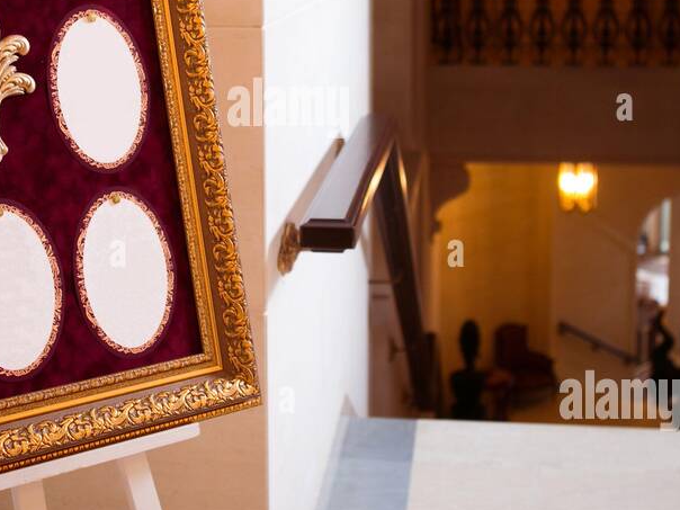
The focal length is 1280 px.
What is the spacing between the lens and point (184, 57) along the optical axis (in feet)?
6.06

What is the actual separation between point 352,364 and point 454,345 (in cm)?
907

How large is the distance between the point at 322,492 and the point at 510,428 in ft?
2.94

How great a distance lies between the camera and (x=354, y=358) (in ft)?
14.9

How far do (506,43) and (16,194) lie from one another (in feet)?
28.3

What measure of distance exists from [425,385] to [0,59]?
146 inches

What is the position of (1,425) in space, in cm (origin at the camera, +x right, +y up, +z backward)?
(-43, -22, -164)

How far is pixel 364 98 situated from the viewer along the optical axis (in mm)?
4809

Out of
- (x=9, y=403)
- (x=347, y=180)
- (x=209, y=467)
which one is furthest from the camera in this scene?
(x=347, y=180)

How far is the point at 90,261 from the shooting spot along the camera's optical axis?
177 cm

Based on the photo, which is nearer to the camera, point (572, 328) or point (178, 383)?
point (178, 383)

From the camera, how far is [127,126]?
1820 mm

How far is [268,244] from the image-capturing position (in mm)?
2449

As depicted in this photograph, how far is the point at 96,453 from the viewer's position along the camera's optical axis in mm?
1735

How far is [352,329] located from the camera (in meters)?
4.46

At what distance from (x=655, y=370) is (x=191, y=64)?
335 inches

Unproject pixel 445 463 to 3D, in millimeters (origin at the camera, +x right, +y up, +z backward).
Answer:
(291, -578, -3641)

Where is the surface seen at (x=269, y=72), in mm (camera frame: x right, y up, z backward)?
(-133, 344, -2398)

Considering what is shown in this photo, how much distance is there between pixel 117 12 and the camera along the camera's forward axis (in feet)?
5.97

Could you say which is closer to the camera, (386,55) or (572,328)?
(386,55)

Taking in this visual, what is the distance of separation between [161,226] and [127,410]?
0.27 metres

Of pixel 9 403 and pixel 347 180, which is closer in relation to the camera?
pixel 9 403

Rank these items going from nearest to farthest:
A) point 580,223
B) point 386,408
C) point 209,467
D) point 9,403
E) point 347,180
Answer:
1. point 9,403
2. point 209,467
3. point 347,180
4. point 386,408
5. point 580,223
